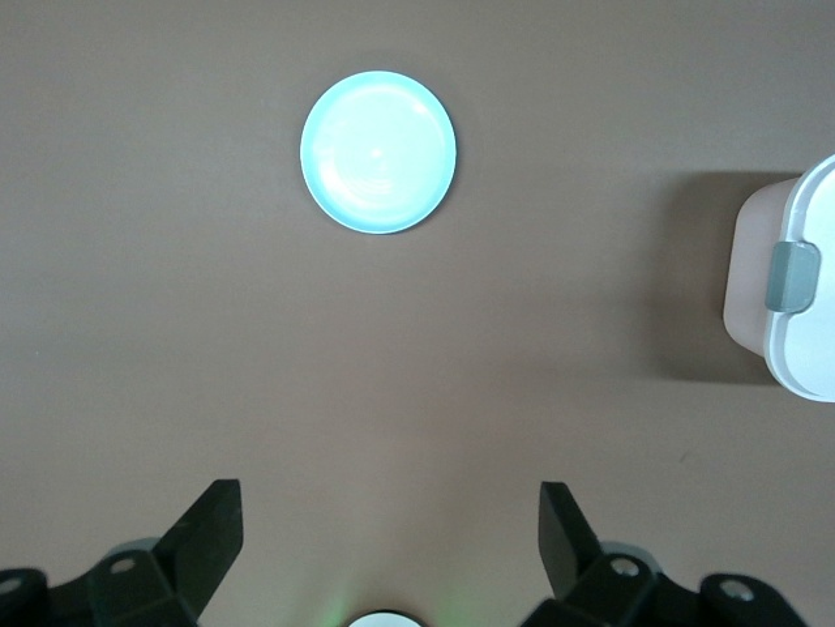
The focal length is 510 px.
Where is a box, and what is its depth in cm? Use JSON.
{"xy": [797, 294], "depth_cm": 46.1}
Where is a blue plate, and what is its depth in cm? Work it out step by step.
Location: (379, 152)
Endpoints: (379, 71), (379, 233)
Size in pixels = 233 - 71 = 162 px
Real size ~ 18.5 cm
Depth = focal length * real size / size in pixels = 510 * 18.5 / 162 = 58.2 cm
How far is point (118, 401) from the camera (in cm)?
69.2
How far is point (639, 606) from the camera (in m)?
0.093
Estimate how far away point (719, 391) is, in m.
0.639
